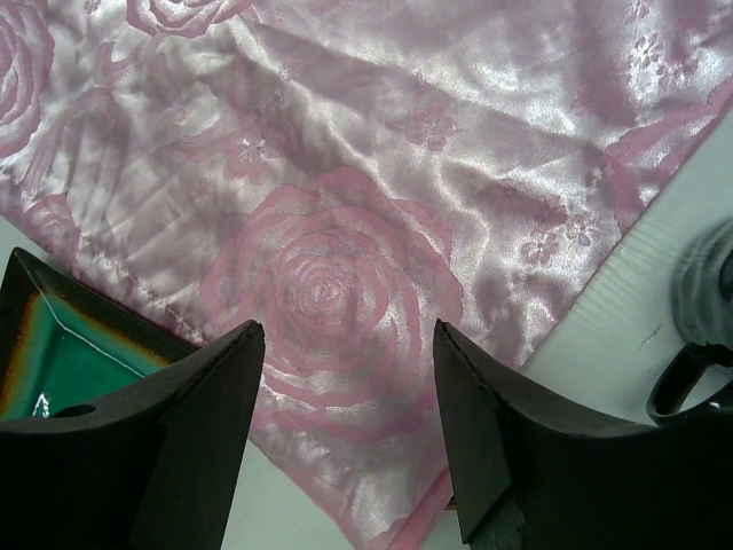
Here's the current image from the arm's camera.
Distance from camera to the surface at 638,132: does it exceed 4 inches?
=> yes
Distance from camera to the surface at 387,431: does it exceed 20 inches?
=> no
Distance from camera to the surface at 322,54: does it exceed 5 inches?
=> yes
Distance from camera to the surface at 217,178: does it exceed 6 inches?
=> yes
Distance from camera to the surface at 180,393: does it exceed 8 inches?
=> no
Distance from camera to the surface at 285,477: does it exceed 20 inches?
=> no
